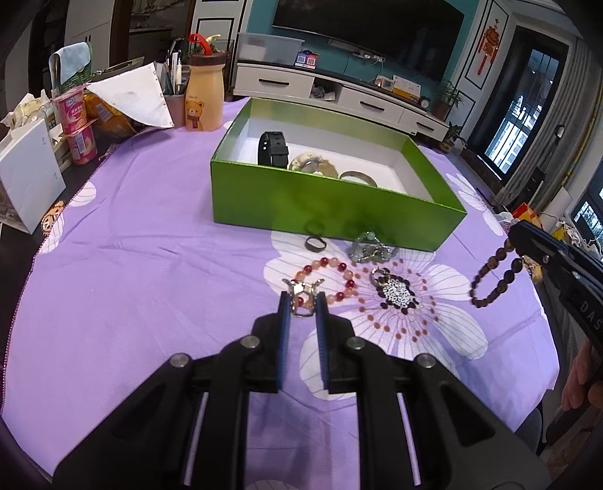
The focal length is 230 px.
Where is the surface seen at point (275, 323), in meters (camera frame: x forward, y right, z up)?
(0.094, -0.011, -0.036)

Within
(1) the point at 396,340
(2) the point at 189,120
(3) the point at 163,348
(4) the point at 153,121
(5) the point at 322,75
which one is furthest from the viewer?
(5) the point at 322,75

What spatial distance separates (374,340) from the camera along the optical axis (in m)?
0.180

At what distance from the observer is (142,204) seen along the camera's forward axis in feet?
0.710

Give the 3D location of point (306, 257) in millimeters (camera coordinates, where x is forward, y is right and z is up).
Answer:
(224, 5, -18)

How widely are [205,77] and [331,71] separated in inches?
74.32

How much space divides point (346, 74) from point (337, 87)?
1.011ft

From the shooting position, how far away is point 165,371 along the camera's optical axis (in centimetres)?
5.9

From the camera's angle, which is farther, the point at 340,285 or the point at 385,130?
the point at 385,130

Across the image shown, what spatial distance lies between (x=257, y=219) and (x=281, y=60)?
70.30 inches

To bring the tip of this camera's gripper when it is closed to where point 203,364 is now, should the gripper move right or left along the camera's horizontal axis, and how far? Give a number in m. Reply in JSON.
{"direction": "left", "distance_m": 0.036}

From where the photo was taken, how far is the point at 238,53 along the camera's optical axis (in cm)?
127.4

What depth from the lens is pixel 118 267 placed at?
163mm

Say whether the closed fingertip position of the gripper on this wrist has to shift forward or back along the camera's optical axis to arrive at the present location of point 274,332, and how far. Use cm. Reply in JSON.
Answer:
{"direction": "back", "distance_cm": 4.2}

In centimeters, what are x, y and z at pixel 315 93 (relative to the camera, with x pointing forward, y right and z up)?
(163.5, 11.4, 119.7)

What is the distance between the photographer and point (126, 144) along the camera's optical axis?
11.04 inches

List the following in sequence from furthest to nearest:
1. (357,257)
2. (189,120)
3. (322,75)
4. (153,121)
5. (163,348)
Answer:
(322,75) > (189,120) > (153,121) > (357,257) > (163,348)

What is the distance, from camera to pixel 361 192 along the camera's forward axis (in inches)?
7.82

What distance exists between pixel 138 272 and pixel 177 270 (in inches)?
1.56

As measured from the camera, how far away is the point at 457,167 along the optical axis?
203.1cm

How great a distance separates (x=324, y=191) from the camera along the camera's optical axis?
0.198 m

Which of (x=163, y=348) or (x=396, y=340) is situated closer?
(x=163, y=348)

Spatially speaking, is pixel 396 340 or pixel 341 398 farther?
pixel 396 340

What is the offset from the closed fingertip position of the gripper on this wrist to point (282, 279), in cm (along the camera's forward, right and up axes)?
(7.1, -1.6, -0.1)

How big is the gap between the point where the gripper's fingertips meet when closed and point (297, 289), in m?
0.009

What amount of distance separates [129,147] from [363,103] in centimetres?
188.0

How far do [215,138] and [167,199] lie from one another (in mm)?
162
